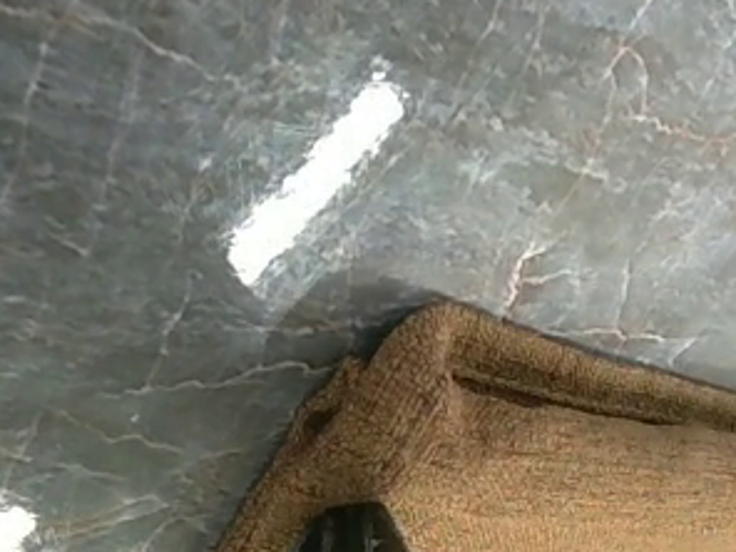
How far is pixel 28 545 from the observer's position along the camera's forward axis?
12.1cm

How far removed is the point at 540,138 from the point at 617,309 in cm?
4.1

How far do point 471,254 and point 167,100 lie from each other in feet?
0.155

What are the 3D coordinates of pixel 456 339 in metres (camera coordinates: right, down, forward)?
(0.012, 0.009, 0.132)

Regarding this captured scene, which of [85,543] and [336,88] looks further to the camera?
[85,543]

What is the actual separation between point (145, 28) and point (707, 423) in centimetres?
13.8

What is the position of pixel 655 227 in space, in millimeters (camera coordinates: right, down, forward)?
(41, -7, 140)

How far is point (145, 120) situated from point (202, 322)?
0.089 feet

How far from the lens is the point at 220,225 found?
0.104 m

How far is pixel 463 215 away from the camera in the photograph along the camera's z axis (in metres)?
0.121

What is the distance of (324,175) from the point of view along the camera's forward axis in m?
0.107

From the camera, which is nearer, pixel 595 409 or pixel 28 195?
pixel 28 195

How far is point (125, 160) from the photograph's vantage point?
9.5 centimetres

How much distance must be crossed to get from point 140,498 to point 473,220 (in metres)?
0.056

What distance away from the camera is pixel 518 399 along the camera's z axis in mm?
150

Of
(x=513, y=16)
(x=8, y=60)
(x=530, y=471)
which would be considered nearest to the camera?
(x=8, y=60)

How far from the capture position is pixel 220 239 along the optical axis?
10.5 cm

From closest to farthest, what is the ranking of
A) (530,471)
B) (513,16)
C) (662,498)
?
1. (513,16)
2. (530,471)
3. (662,498)

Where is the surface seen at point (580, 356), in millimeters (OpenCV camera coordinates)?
(32, 12, 149)

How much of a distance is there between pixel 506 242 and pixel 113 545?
6.6 centimetres

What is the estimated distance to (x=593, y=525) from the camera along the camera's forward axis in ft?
0.588

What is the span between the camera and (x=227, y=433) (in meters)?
0.125

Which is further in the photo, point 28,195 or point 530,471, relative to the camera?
point 530,471
